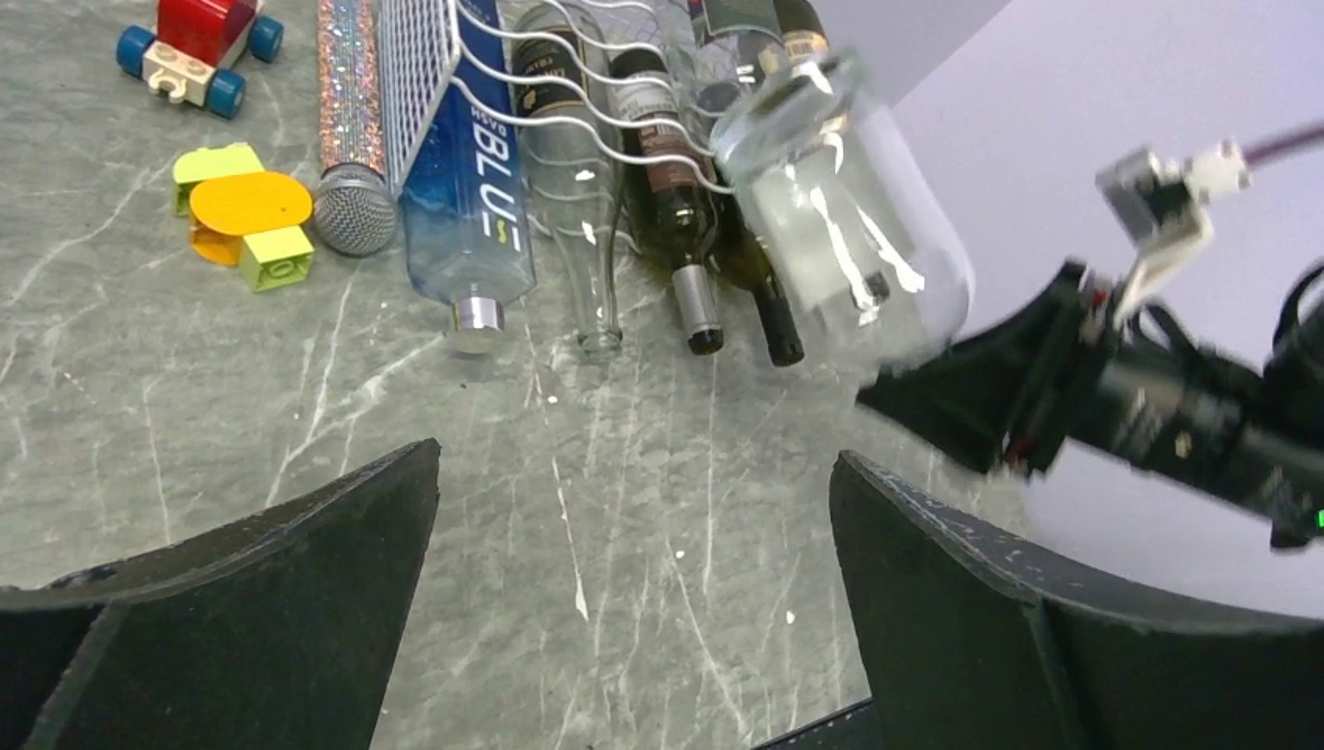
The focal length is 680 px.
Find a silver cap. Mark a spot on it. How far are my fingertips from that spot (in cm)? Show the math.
Where the fingertips would meet: pixel (632, 458), depth ≈ 14.9 cm
Silver cap: pixel (480, 313), depth ≈ 40.8 cm
Forward = object depth − fingertip depth = 40.8 − 14.9 = 25.9 cm
Right of the fingertips ≈ -10.3 cm
Down from the fingertips ≈ -5.8 cm
Straight-line distance = √(forward² + right² + down²) = √(25.9² + (-10.3)² + (-5.8)²) = 28.5 cm
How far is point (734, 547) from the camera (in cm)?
51.4
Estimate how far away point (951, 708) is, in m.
0.09
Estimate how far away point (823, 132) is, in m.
0.35
